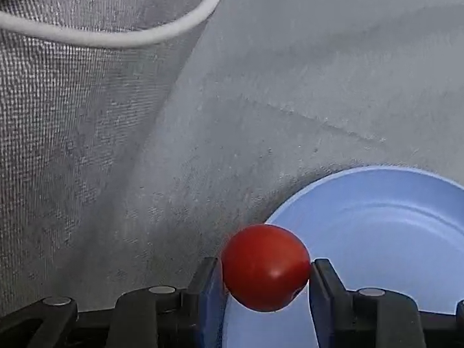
the red tomato at <266, 265> width: 0.027m.
nearer the camera, the blue plate or the red tomato at <266, 265>: The red tomato.
